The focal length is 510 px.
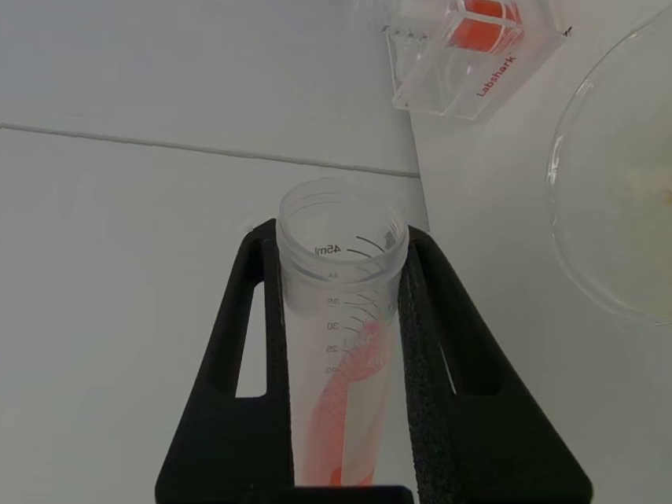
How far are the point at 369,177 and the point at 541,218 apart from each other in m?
0.168

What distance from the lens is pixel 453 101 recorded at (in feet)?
1.176

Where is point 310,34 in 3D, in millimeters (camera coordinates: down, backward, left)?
(-216, -504, 27)

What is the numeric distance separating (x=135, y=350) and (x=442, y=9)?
0.290 meters

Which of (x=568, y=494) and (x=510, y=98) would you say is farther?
(x=510, y=98)

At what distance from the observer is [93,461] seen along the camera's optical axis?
11.68 inches

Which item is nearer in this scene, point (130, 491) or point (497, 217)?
point (130, 491)

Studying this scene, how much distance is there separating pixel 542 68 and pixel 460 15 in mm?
74

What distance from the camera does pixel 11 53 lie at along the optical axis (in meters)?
0.383

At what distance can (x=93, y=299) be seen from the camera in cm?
33.5

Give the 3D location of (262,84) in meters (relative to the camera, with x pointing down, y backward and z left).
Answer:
(-0.152, -0.459, 0.068)

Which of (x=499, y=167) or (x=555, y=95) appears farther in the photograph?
(x=499, y=167)

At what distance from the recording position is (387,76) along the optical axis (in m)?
0.522

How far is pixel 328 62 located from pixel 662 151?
37.3 centimetres

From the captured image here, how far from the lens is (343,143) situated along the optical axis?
18.39 inches

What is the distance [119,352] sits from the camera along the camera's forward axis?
1.074 feet

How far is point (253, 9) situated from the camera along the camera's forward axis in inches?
19.25

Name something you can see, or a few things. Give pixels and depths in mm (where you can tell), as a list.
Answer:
- tube (343,327): 122 mm
- beaker (665,185)
